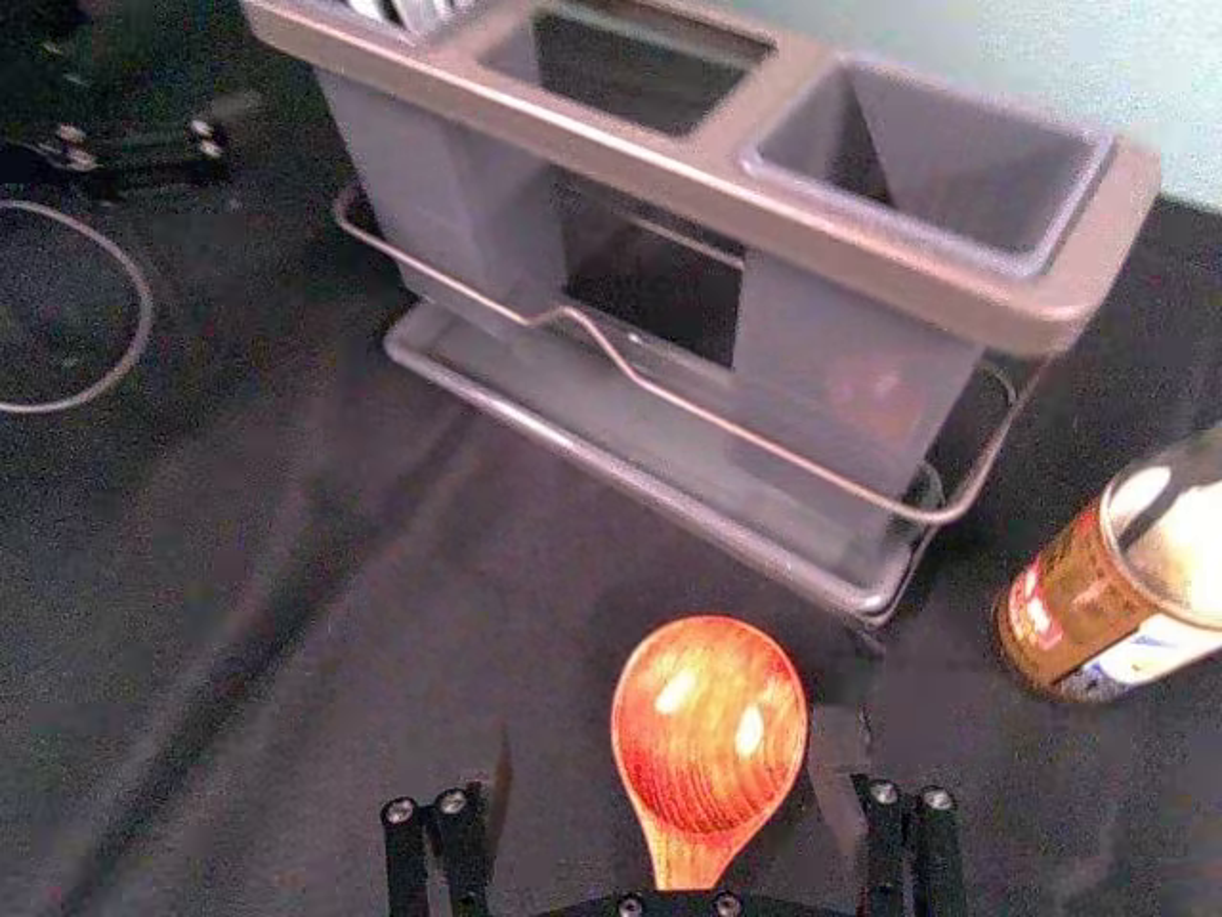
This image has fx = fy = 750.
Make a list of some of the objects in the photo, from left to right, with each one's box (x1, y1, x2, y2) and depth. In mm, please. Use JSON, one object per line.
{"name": "gray utensil holder", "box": [317, 69, 565, 334], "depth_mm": 244}
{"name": "gray utensil holder", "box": [733, 59, 1109, 539], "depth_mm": 195}
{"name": "brown tin can", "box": [995, 464, 1222, 703], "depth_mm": 196}

